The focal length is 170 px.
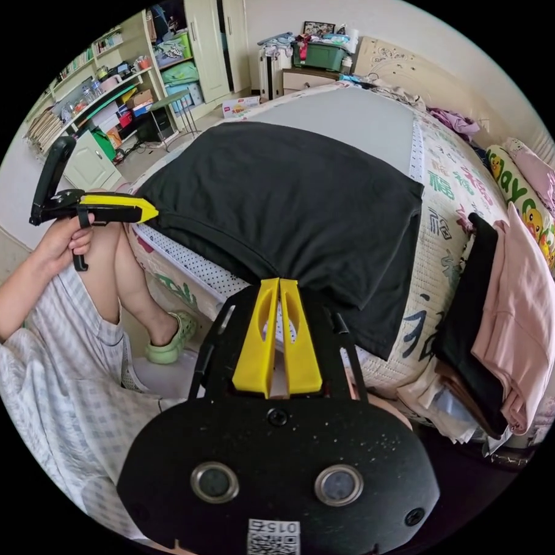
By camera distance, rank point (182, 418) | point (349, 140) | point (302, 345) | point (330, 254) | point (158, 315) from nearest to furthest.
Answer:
point (182, 418) → point (302, 345) → point (330, 254) → point (349, 140) → point (158, 315)

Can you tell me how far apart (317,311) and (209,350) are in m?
0.06

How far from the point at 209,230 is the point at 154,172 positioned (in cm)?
28.3

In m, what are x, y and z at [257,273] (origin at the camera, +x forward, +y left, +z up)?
(0.192, 0.023, 0.005)

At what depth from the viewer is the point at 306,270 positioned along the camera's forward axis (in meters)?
0.19

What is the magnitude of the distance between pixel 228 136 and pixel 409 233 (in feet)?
1.31

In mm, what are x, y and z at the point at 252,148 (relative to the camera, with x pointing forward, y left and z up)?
(272, 48, 246)

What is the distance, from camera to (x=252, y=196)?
230 mm

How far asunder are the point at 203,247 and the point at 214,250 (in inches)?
0.72

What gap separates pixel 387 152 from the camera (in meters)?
0.31

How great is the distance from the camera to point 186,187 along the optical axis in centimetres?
24.2

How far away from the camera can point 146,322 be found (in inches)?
16.14

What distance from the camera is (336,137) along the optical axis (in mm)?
320

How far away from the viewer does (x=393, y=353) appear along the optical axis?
184 mm

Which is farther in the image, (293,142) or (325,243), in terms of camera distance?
(293,142)

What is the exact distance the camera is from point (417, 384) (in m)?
0.16

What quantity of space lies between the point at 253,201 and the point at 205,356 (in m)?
0.21

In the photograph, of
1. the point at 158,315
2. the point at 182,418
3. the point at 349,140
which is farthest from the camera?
the point at 158,315

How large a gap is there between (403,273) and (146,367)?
595 mm

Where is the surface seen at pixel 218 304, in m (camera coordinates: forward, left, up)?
(0.250, 0.090, -0.040)

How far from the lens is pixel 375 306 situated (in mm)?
189

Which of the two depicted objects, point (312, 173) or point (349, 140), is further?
point (349, 140)

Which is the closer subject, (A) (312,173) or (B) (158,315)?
(A) (312,173)
